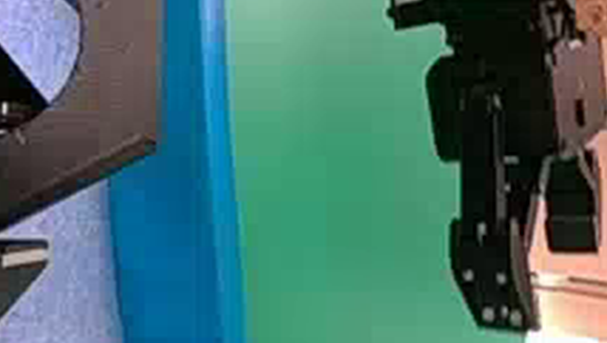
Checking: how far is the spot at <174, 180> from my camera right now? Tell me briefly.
The spot at <174, 180> sits about 35.0 centimetres away.
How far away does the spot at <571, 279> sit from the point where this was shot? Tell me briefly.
The spot at <571, 279> sits about 229.6 centimetres away.
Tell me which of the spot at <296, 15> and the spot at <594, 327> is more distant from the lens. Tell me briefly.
My answer is the spot at <594, 327>.
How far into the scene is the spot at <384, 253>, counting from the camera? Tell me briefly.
Roughly 67.1 centimetres.
